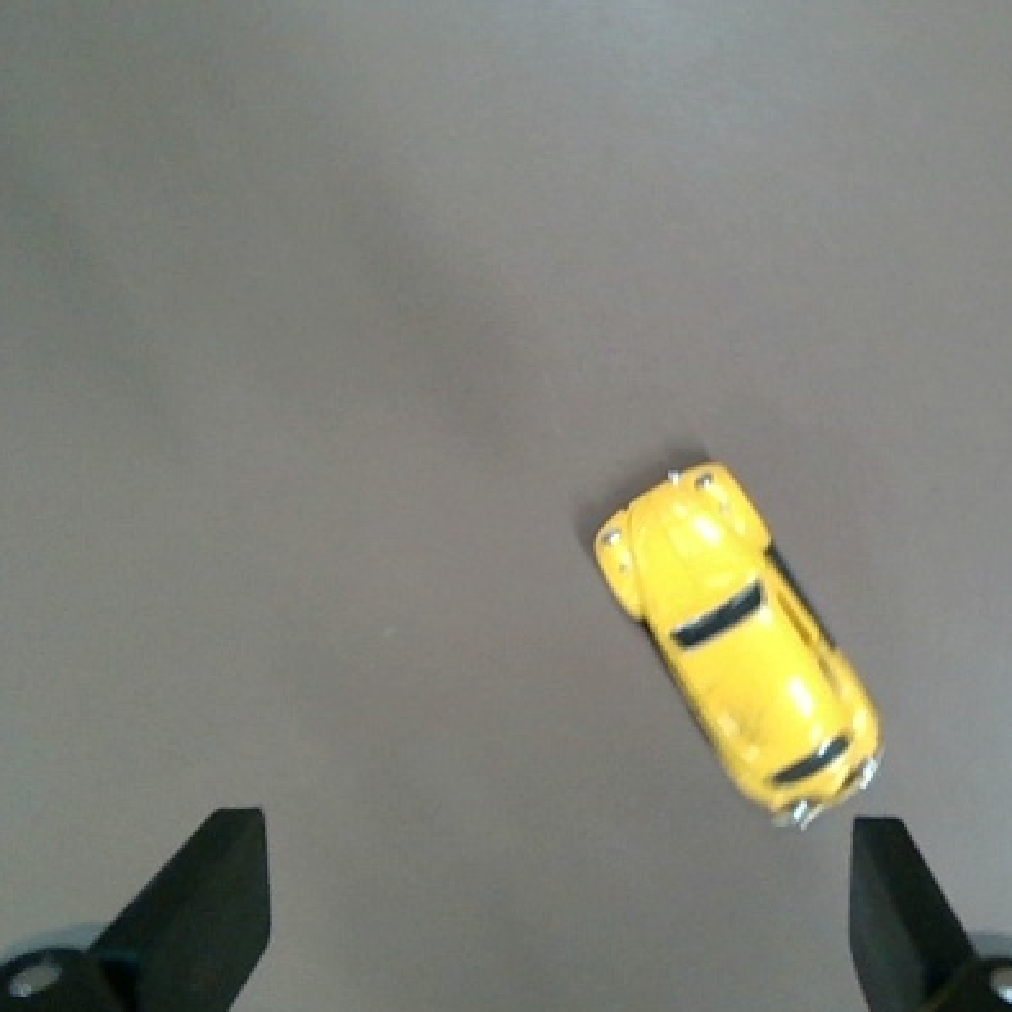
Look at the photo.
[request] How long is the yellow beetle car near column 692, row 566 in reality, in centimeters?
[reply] 10.7
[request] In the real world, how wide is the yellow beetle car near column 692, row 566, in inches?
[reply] 1.7
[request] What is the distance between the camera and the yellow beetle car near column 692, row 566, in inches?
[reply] 10.7
